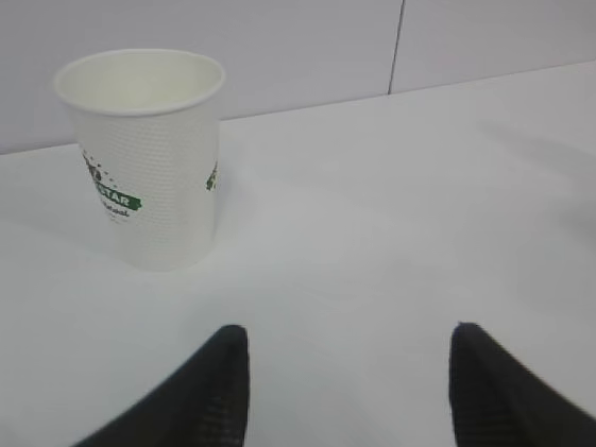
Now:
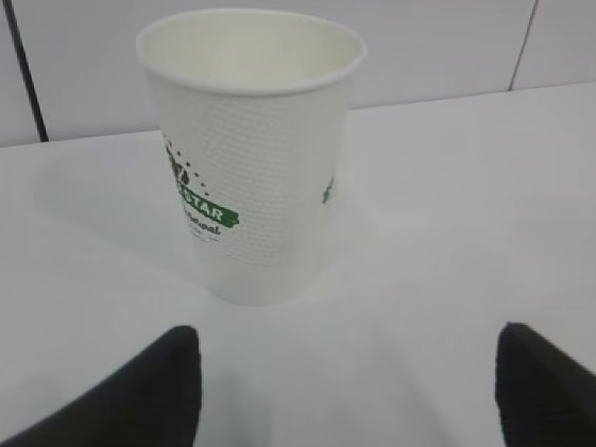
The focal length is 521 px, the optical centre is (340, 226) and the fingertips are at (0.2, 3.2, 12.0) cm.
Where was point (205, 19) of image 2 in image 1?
[106, 60]
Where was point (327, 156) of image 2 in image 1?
[205, 154]
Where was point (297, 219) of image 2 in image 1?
[187, 201]
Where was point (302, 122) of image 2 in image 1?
[179, 131]
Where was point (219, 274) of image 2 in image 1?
[132, 248]
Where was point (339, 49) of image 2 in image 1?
[206, 76]
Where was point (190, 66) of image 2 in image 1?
[97, 94]
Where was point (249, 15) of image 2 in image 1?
[139, 54]
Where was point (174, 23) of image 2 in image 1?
[82, 65]
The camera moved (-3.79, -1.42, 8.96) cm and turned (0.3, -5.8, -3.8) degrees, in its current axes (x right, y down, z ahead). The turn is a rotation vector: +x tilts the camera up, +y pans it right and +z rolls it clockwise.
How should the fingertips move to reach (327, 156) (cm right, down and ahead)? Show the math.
Same point in image 1: (205, 154)
Lens distortion: small
Without the rotation = (205, 154) rotated by (-0.3, 5.8, 3.8) degrees = (265, 151)
Shift in x = 265 - 327 = -62 px
Pixels from centre = 265 - 340 = -75 px
Depth = (focal length * move right - pixels from centre * move ahead) / shift = (521 * (-3.79) - (-75) * 8.96) / (-62) = (-1974.59 - (-672)) / (-62) = -1302.59 / (-62) = 21.0 cm
Right of the camera = (x - centre x) * depth / focal length = (327 - 340) * 21.0 / 521 = -0.5 cm
Down from the camera = (y - centre y) * depth / focal length = (156 - 226) * 21.0 / 521 = -2.8 cm
From the fingertips = (right, down, depth) - fingertips = (-0.5, -2.8, 21.0) - (0.2, 3.2, 12.0) = (-0.7, -6.0, 9.0) cm
Would closing now pinch that exact spot? no
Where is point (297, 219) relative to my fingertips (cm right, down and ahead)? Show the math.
Same point in image 1: (187, 201)
Lens distortion: small
Without the rotation = (187, 201) rotated by (-0.3, 5.8, 3.8) degrees = (245, 196)
Shift in x = 245 - 297 = -52 px
Pixels from centre = 245 - 340 = -95 px
Depth = (focal length * move right - pixels from centre * move ahead) / shift = (521 * (-3.79) - (-95) * 8.96) / (-52) = (-1974.59 - (-851.2)) / (-52) = -1123.39 / (-52) = 21.6 cm
Right of the camera = (x - centre x) * depth / focal length = (297 - 340) * 21.6 / 521 = -1.8 cm
Down from the camera = (y - centre y) * depth / focal length = (219 - 226) * 21.6 / 521 = -0.3 cm
From the fingertips = (right, down, depth) - fingertips = (-1.8, -0.3, 21.6) - (0.2, 3.2, 12.0) = (-2.0, -3.5, 9.6) cm
Would closing now pinch that exact spot? no
